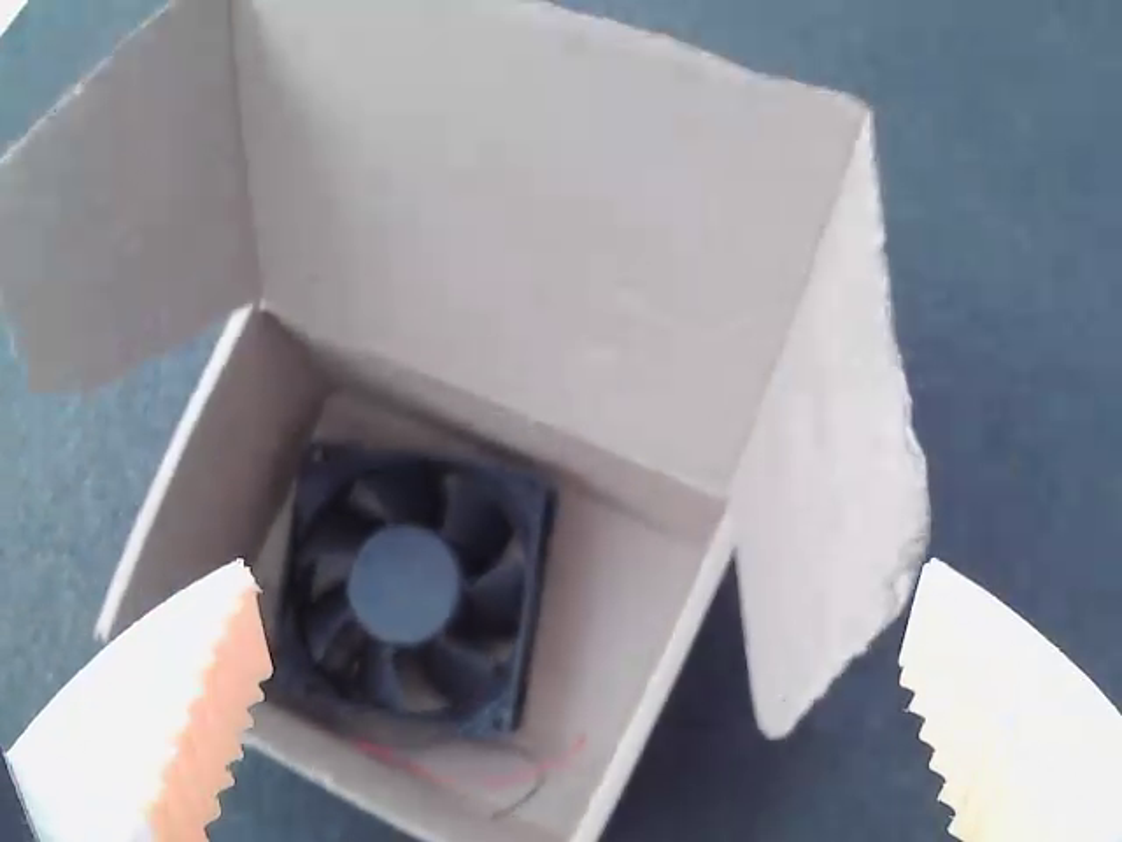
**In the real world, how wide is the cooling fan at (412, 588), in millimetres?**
That'd be about 93 millimetres.

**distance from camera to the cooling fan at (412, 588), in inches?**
It's roughly 12.8 inches from the lens.

